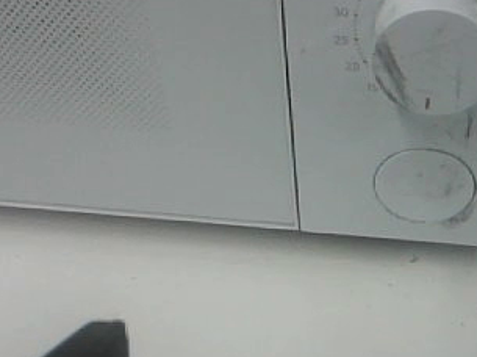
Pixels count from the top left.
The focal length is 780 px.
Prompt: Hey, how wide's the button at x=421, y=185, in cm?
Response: Close to 3.5 centimetres.

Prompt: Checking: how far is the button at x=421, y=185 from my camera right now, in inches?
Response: The camera is 10.7 inches from the button at x=421, y=185.

